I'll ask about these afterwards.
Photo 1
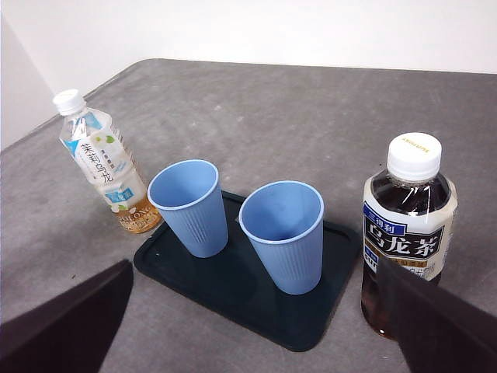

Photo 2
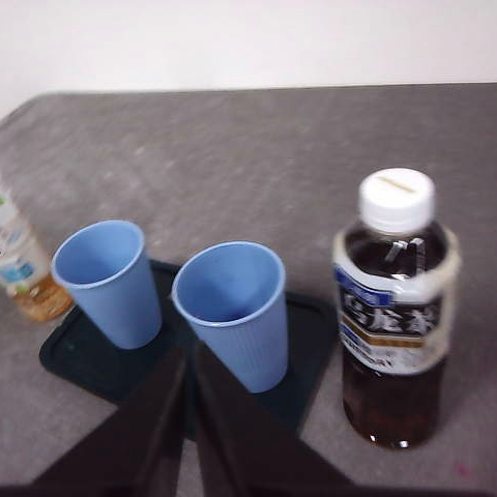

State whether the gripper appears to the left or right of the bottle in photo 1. Right
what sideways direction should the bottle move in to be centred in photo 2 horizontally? Left
